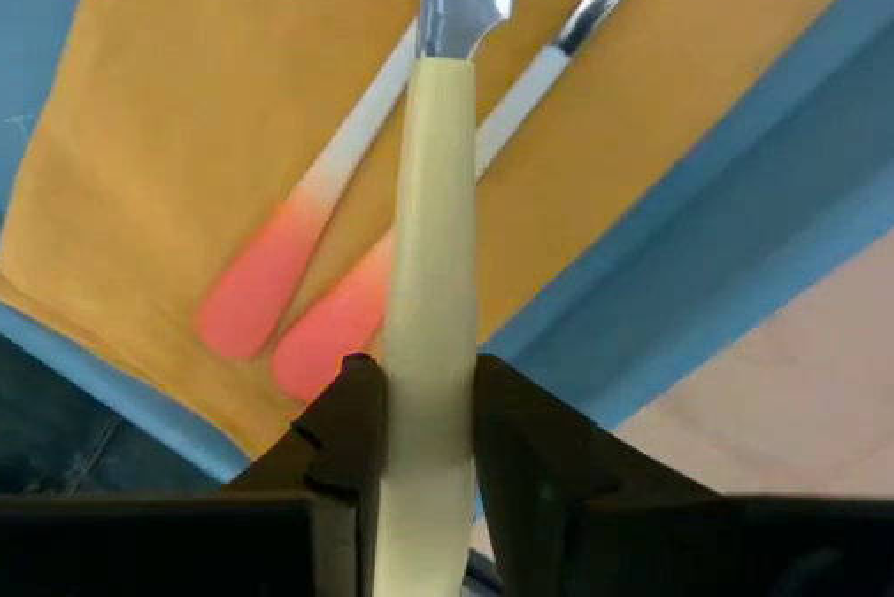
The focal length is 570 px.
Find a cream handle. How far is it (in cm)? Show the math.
Position in the image: (431, 303)
Endpoints: (386, 326), (475, 330)
Size in the image = √((475 - 386)² + (330 - 326)²) = 89 px
True size ≈ 1.5 cm
Depth = focal length × true size / size in the image = 570 × 1.5 / 89 = 9.6 cm
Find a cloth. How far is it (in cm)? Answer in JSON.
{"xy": [223, 57], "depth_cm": 11.9}
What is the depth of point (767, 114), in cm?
11.2
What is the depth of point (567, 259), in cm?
13.2
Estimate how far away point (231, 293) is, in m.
0.148
